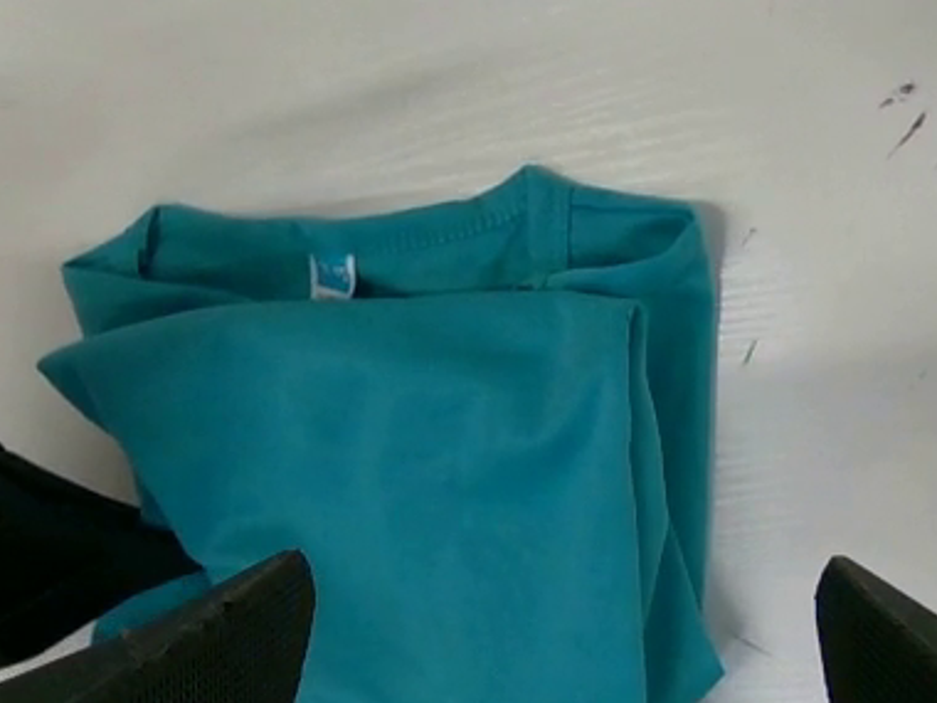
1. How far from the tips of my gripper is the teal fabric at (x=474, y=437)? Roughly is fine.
157 millimetres
